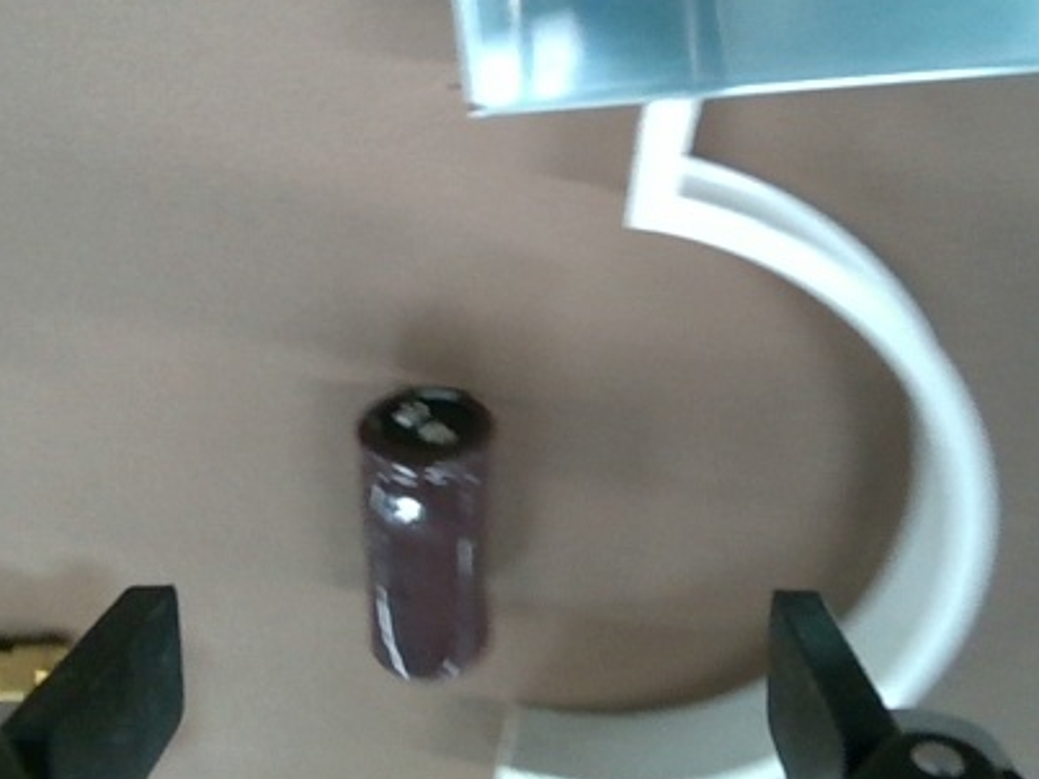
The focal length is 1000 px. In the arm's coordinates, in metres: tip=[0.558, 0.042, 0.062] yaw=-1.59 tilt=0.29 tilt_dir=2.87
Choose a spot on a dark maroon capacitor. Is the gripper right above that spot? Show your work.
Dark maroon capacitor: pixel (426, 524)
Going straight down, the gripper lands at: (513, 421)
Gap right in the image ≈ -0.017 m
Gap up in the image ≈ -0.012 m
Image right, in the arm's axes = (cos(yaw), sin(yaw)) = (cos(-1.59), sin(-1.59)) = (-0.019, -1.000)
Image up, in the arm's axes = (-sin(yaw), cos(yaw)) = (1.000, -0.019)
Move = gap right × image right + gap up × image up = -0.017 × (-0.019, -1.000) + (-0.012) × (1.000, -0.019) = (-0.012, 0.017) m
Target = tip + move = (0.558, 0.042) + (-0.012, 0.017) = (0.546, 0.059) m
Distance to move = √((-0.012)² + 0.017²) = 0.021 m
Lined up (within 0.02 m)? 0.021 ≥ 0.02, so no
